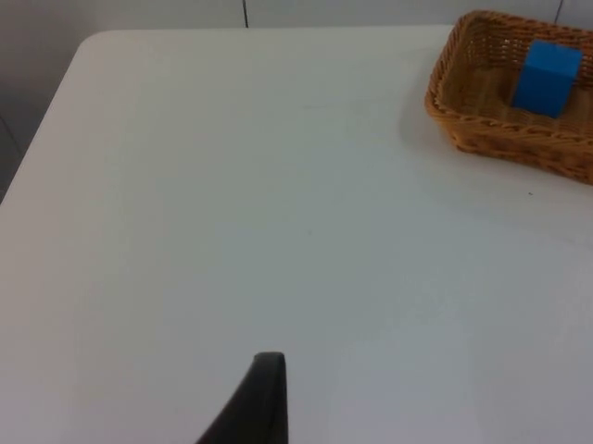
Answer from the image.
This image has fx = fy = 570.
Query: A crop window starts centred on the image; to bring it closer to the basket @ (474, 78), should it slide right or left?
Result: Right.
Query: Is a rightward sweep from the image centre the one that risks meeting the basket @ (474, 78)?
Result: Yes.
